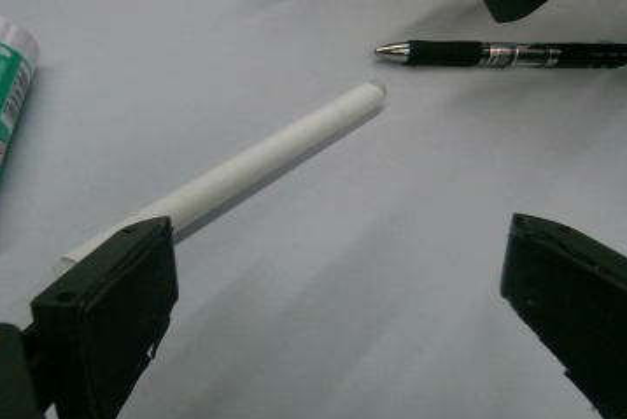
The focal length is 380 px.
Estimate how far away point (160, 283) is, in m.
0.081
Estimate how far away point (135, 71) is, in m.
0.178
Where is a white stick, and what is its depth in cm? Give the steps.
Location: (263, 162)
Edges: (214, 169), (230, 198)
Span in the image = √((230 - 214)² + (198 - 169)²) = 33 px
True span ≈ 1.2 cm
Distance = focal length × true span / span in the image = 380 × 1.2 / 33 = 13.8 cm
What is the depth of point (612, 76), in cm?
20.4
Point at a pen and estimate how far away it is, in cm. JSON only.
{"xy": [508, 53], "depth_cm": 19.3}
